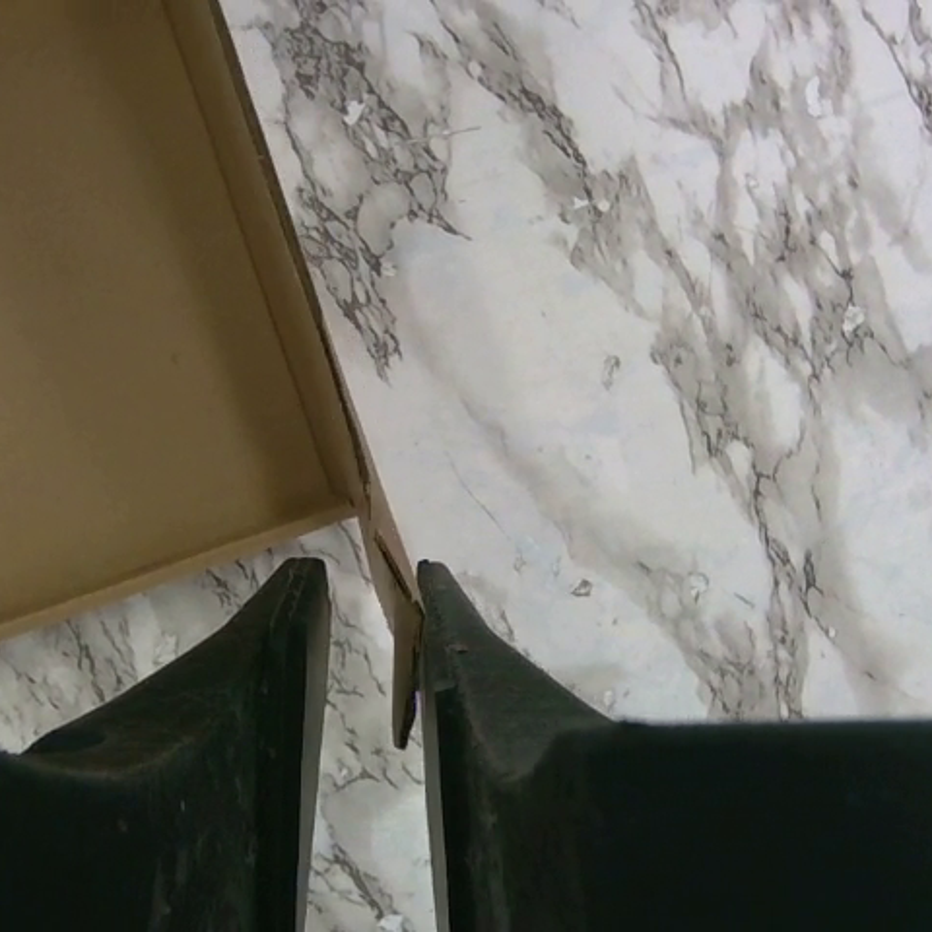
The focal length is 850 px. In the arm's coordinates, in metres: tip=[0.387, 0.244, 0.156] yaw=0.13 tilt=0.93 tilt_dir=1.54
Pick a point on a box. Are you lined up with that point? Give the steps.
Box: at (2, 166)
Spot straight below the gripper: (300, 543)
Offset right in the picture ≈ -0.093 m
Offset up in the picture ≈ 0.121 m
Picture right, in the arm's axes = (cos(yaw), sin(yaw)) = (cos(0.13), sin(0.13)) = (0.992, 0.130)
Picture up, in the arm's axes = (-sin(yaw), cos(yaw)) = (-0.130, 0.992)
Move = offset right · picture right + offset up · picture up = -0.093 · (0.992, 0.130) + 0.121 · (-0.130, 0.992) = (-0.108, 0.108) m
New position = tip + move = (0.387, 0.244) + (-0.108, 0.108) = (0.279, 0.352) m
Length of the move = √((-0.108)² + 0.108²) = 0.153 m
Lined up (within 0.02 m)? 0.153 ≥ 0.02, so no
